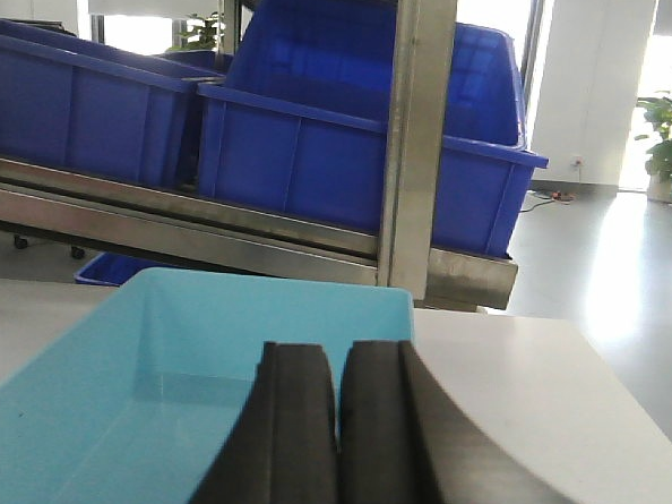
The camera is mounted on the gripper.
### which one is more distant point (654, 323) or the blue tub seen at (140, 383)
point (654, 323)

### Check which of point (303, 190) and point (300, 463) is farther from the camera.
point (303, 190)

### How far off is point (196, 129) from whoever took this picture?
84.6cm

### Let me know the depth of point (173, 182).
78.8cm

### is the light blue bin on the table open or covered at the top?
it's open at the top.

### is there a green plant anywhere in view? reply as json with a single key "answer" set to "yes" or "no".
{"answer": "yes"}

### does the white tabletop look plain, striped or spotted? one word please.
plain

